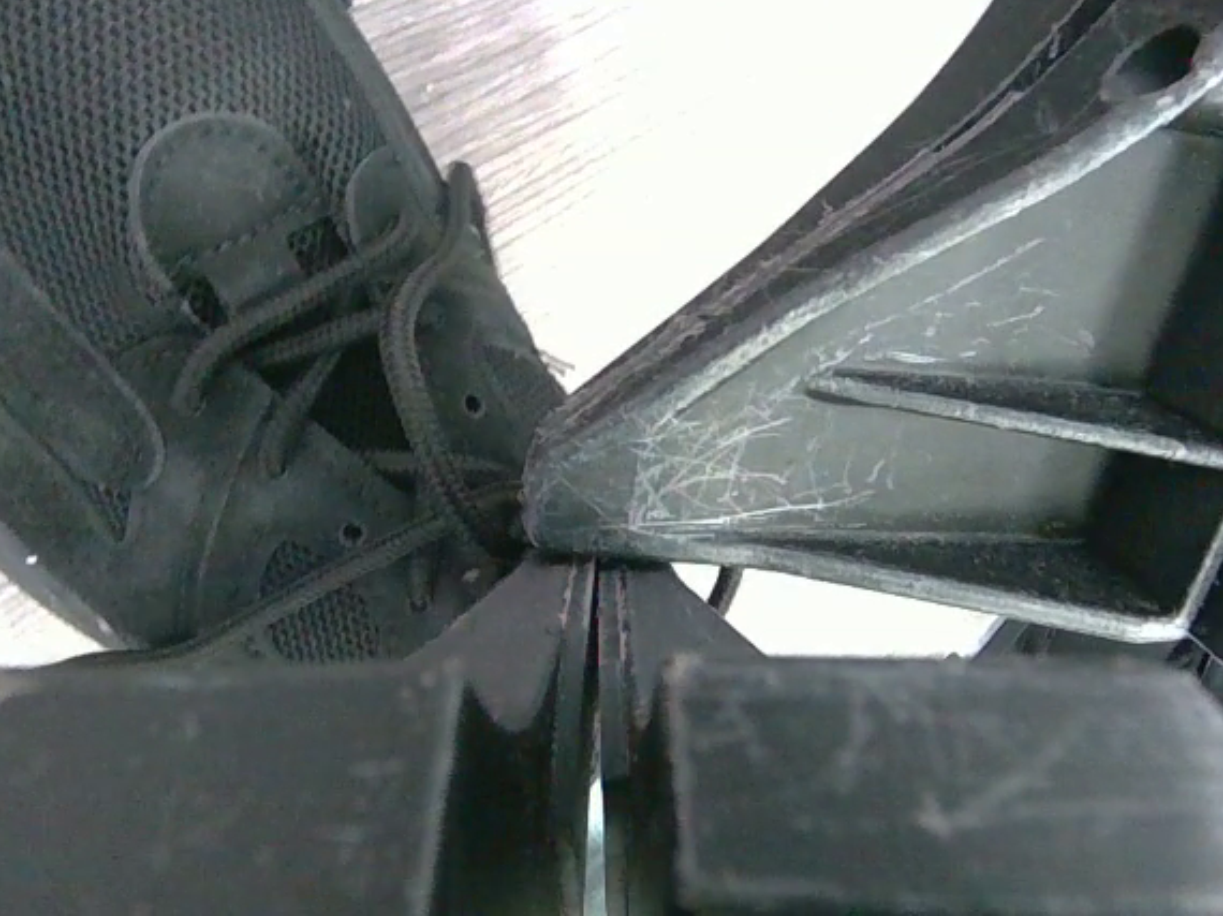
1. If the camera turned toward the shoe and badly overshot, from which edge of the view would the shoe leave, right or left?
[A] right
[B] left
A
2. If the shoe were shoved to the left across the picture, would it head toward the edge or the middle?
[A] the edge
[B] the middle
A
